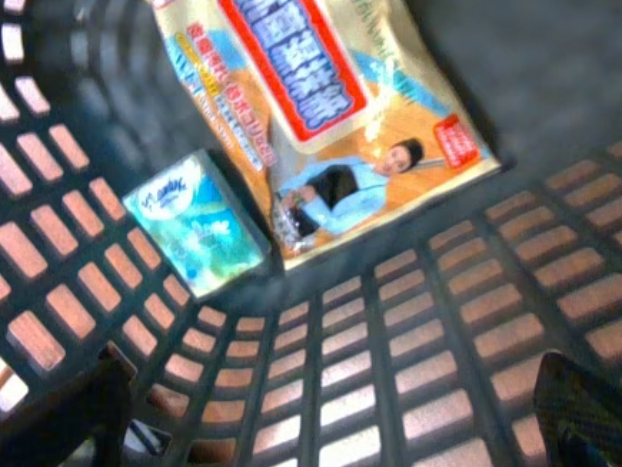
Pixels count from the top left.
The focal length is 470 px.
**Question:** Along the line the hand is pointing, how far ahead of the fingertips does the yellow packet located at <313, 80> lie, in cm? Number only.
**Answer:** 17.6

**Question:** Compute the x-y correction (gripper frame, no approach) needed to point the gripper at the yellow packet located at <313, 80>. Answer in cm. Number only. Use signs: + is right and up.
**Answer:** (-1.1, 3.0)

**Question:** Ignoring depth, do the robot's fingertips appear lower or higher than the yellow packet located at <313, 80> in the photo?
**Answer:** lower

